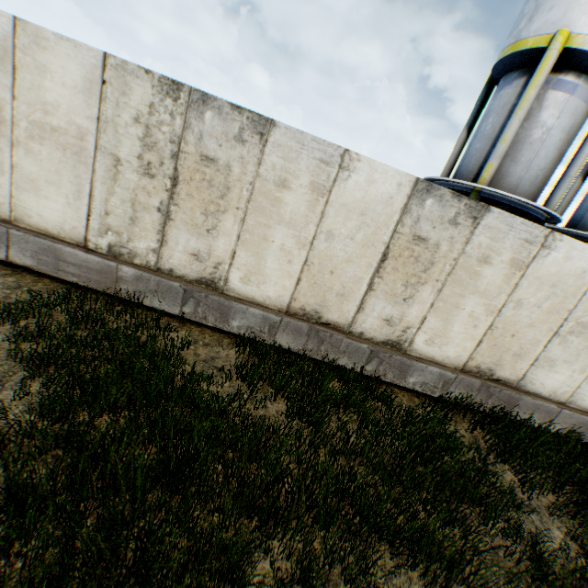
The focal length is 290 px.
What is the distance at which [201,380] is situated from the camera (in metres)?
4.26

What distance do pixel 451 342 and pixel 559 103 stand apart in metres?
9.86

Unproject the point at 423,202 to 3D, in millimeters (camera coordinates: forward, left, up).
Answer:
(4781, -2099, 1487)

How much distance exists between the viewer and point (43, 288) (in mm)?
5121

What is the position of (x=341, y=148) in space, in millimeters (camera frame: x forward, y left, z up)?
(4523, -728, 2241)

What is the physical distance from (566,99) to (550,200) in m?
3.13

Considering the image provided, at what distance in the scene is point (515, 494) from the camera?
4.18 metres

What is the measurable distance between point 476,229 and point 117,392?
5.75m

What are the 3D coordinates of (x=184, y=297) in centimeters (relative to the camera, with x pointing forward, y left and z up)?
(536, 200, -6)

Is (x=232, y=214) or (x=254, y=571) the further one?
(x=232, y=214)

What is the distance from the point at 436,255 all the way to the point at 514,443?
3.93 metres

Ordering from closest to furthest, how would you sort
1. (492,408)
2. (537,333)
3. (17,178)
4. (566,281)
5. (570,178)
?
(17,178)
(566,281)
(537,333)
(492,408)
(570,178)

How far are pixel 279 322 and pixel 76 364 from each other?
10.1ft

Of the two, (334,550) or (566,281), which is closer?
(334,550)

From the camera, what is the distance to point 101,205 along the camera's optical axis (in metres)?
4.86

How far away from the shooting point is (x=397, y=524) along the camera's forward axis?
10.2 feet

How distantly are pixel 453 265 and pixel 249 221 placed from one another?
3602mm

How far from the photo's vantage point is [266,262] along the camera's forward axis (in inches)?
203

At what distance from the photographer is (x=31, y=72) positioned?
423 cm

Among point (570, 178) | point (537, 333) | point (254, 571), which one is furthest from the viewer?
point (570, 178)

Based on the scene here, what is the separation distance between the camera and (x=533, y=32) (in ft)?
31.1

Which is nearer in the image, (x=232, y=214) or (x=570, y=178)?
(x=232, y=214)

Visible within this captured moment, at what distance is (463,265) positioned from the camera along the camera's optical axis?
16.8 ft
